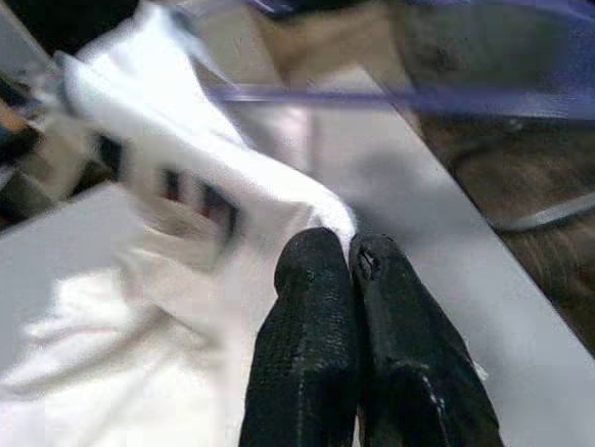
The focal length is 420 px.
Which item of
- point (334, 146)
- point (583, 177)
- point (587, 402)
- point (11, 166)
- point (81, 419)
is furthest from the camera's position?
point (11, 166)

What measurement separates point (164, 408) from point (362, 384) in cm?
23.2

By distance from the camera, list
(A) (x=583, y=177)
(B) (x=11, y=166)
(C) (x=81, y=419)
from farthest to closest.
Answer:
(B) (x=11, y=166), (A) (x=583, y=177), (C) (x=81, y=419)

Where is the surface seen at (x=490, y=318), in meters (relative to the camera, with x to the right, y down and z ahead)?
(0.103, 0.051, 0.219)

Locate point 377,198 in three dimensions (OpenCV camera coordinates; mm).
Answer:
(62, -19, 321)

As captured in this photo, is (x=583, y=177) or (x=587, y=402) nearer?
(x=587, y=402)

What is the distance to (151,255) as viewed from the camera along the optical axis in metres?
0.32

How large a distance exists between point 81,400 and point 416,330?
291mm

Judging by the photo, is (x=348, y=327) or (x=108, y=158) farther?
(x=108, y=158)

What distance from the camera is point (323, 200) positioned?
10.5cm

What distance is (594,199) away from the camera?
577 mm

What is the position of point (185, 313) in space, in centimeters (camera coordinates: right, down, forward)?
(-7.4, 6.0, 27.5)

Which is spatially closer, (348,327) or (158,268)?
(348,327)

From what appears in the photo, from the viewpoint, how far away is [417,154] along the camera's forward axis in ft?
1.11

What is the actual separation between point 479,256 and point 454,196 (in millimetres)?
58

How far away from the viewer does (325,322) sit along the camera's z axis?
0.06 m

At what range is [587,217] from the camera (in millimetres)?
579

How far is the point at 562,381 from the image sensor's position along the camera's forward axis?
0.612 feet

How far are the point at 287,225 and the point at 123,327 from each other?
0.23 meters

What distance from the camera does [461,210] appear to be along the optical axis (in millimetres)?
280

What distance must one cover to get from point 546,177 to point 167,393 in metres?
0.63

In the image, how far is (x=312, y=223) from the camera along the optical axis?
10.2cm

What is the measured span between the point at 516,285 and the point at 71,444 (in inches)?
11.11
